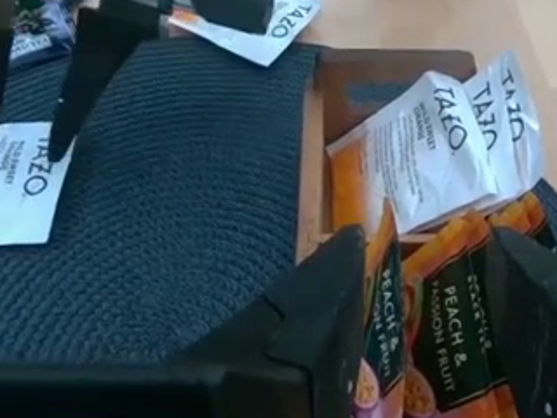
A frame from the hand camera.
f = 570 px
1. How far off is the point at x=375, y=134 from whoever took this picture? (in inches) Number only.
9.8
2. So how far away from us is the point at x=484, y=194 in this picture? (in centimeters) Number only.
19.1
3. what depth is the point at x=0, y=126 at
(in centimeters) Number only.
31.2
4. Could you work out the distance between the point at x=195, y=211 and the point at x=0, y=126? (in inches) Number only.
4.5
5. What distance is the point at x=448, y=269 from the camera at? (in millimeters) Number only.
177
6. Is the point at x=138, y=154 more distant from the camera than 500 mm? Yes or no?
no
